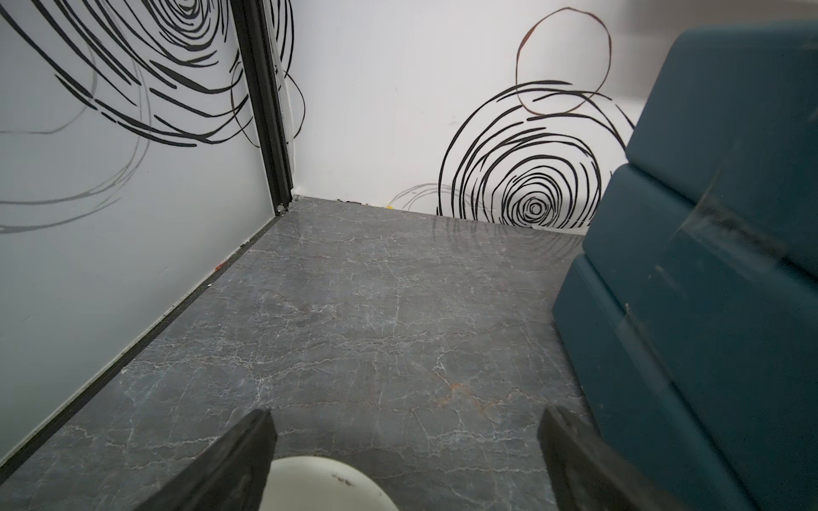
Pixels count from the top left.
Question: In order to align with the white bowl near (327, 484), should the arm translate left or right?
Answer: Left, that's it.

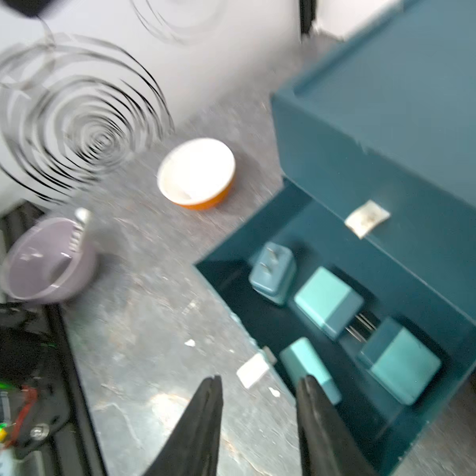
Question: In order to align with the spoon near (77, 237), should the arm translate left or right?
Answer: Left, that's it.

